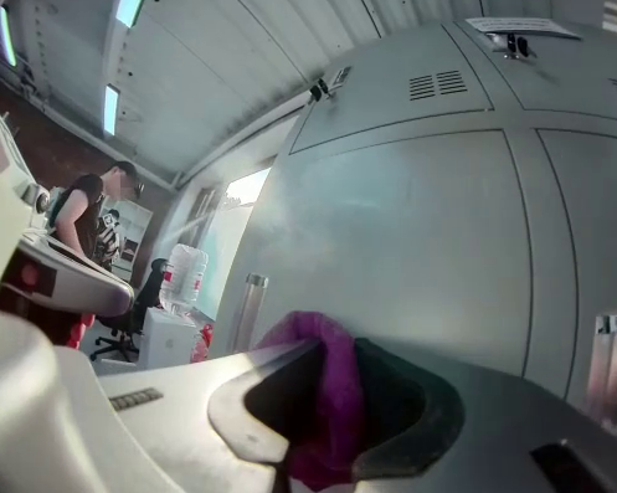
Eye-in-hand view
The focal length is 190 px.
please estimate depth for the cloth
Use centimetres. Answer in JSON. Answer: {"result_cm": 8.4}
